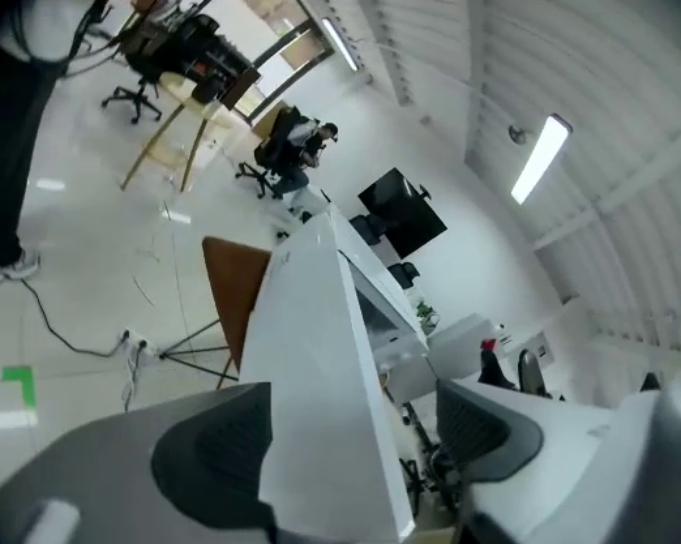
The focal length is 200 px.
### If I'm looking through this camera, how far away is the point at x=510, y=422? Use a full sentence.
The z-distance from the camera to the point at x=510, y=422 is 3.2 cm.

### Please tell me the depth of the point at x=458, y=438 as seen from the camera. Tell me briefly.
The camera depth at the point at x=458, y=438 is 5.1 cm.

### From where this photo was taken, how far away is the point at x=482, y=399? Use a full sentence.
The point at x=482, y=399 lies at roughly 4.6 cm from the camera.

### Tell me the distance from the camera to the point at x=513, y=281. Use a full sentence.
The camera sees the point at x=513, y=281 at a depth of 227.7 cm.

